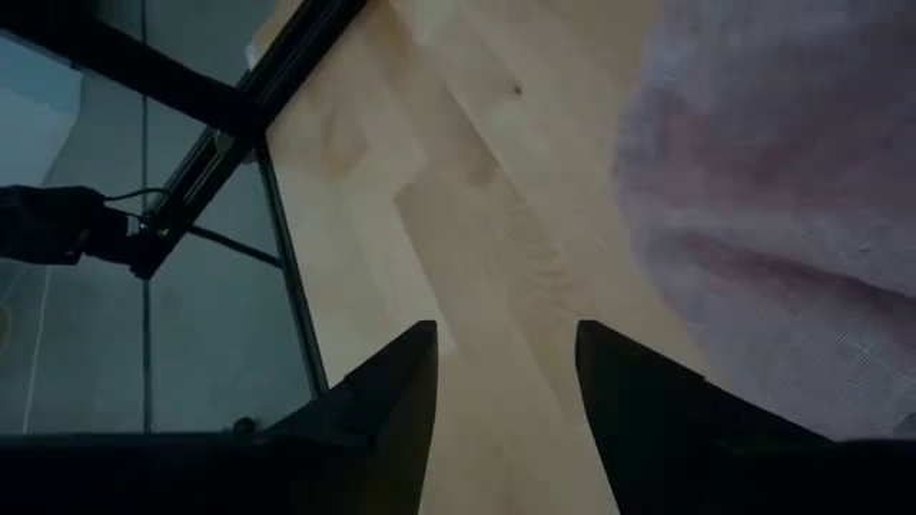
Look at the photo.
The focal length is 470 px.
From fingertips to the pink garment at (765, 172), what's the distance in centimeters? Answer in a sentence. The fingertips are 17.4 cm from the pink garment at (765, 172).
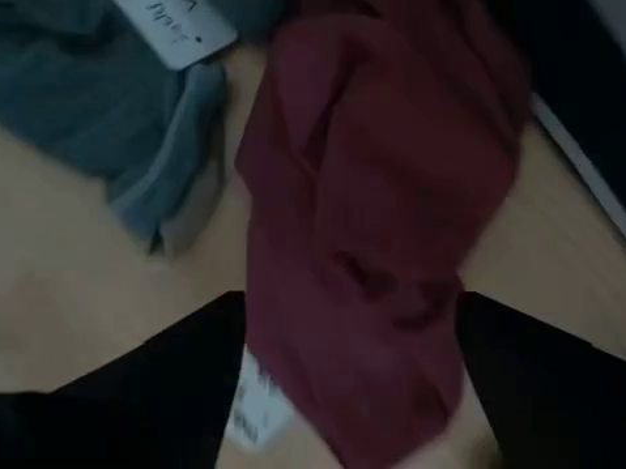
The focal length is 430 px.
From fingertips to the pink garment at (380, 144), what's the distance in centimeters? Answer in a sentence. The fingertips are 8.3 cm from the pink garment at (380, 144).
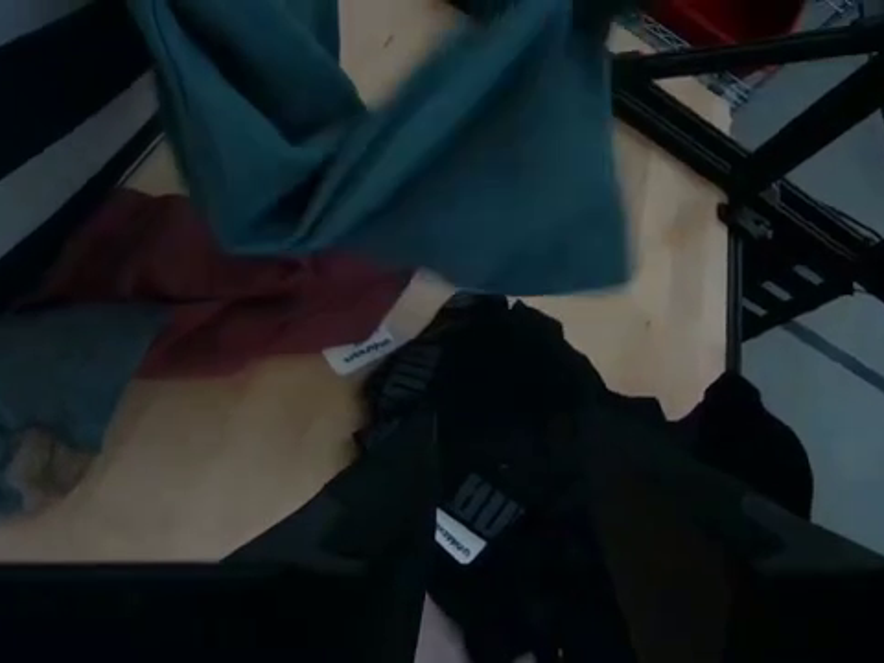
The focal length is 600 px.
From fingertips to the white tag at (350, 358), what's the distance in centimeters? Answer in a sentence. The fingertips are 29.6 cm from the white tag at (350, 358).
